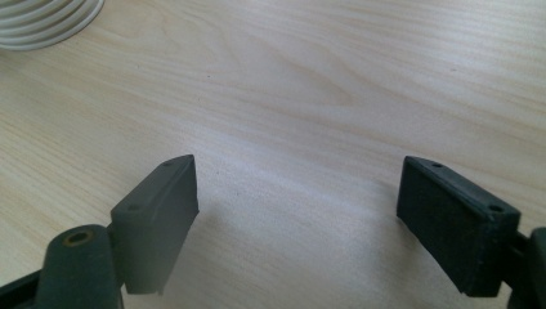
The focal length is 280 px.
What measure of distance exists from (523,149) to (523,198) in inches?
0.86

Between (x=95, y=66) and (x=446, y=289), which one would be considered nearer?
(x=446, y=289)

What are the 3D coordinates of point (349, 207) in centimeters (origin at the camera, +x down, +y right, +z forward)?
(2.0, 3.0, 10.8)

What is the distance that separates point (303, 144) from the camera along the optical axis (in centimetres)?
12.1

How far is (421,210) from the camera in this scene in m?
0.08

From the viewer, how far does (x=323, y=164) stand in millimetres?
116

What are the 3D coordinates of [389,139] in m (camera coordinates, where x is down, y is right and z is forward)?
(-0.007, 0.050, 0.119)

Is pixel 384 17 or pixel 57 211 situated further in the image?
pixel 384 17

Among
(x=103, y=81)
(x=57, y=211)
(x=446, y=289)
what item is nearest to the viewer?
(x=446, y=289)

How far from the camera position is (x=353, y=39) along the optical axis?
0.15 metres

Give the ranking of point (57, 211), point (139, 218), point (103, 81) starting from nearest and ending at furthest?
1. point (139, 218)
2. point (57, 211)
3. point (103, 81)

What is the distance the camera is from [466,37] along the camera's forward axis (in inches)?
5.55

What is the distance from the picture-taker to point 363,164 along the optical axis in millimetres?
115

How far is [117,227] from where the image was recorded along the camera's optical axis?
0.202ft

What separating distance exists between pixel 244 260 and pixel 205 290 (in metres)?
0.02

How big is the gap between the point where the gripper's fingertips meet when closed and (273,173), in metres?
0.009

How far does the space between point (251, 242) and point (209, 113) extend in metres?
0.06

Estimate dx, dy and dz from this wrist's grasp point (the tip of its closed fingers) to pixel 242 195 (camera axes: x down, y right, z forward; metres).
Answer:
(0.008, -0.021, 0.000)

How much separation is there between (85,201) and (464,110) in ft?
0.55

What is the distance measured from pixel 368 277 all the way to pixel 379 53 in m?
0.11

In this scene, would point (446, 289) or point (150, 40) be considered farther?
point (150, 40)

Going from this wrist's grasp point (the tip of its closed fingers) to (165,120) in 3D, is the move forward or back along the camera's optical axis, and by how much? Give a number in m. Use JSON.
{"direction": "forward", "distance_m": 0.019}

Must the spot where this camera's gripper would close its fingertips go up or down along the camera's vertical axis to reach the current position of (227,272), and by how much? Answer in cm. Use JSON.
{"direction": "down", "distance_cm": 3.4}

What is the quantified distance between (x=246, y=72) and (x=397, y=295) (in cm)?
11.5

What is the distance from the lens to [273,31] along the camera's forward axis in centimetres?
15.2

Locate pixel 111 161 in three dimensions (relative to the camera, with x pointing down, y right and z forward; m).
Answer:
(0.003, -0.071, 0.123)

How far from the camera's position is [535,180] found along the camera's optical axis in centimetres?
10.7
